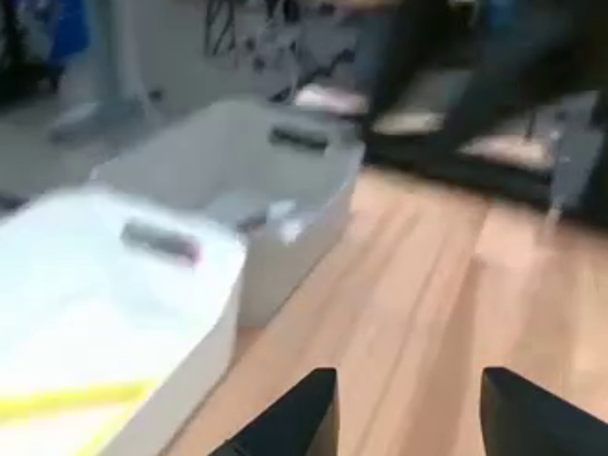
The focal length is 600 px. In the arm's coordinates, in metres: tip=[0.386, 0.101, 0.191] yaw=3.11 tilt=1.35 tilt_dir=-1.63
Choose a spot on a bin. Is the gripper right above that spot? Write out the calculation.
Bin: at (6, 353)
Going straight down, the gripper lands: below the picture
Offset right in the picture ≈ -0.204 m
Offset up in the picture ≈ 0.199 m
Picture right, in the arm's axes = (cos(yaw), sin(yaw)) = (cos(3.11), sin(3.11)) = (-1.000, 0.032)
Picture up, in the arm's axes = (-sin(yaw), cos(yaw)) = (-0.032, -1.000)
Move = offset right * picture right + offset up * picture up = -0.204 * (-1.000, 0.032) + 0.199 * (-0.032, -1.000) = (0.198, -0.206) m
New position = tip + move = (0.386, 0.101) + (0.198, -0.206) = (0.584, -0.105) m
Distance to move = sqrt(0.198^2 + (-0.206)^2) = 0.286 m
Lined up (within 0.02 m)? 0.286 >= 0.02, so no
